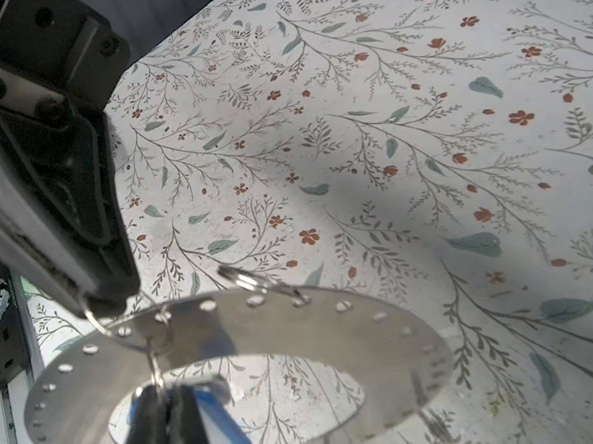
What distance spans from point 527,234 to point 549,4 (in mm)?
258

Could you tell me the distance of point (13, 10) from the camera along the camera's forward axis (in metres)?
0.104

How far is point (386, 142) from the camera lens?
0.437m

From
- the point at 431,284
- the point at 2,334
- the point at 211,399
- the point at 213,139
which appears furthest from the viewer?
the point at 213,139

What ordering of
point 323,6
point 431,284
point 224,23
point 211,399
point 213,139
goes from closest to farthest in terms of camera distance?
point 211,399, point 431,284, point 213,139, point 323,6, point 224,23

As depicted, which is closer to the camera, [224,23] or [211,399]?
[211,399]

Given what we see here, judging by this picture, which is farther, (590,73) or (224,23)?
(224,23)

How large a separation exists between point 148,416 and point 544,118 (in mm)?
421

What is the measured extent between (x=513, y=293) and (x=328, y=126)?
21.4 centimetres

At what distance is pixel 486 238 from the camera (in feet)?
1.208

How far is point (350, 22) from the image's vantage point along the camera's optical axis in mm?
555

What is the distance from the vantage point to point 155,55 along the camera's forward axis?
0.642 meters

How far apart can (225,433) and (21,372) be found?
0.376m

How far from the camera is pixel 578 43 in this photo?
1.480 feet

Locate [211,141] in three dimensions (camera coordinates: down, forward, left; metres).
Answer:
(-0.092, 0.496, 0.103)

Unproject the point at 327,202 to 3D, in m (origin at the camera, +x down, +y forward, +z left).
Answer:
(-0.019, 0.412, -0.024)

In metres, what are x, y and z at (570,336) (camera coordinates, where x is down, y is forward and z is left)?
(0.062, 0.325, -0.157)

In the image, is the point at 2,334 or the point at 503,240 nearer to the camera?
the point at 503,240

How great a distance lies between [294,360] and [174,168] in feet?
0.834

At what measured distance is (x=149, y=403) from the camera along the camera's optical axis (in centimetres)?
8.3

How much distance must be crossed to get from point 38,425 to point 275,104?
17.67 inches

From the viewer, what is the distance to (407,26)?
0.522 meters

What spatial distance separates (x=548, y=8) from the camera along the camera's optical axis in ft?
1.590
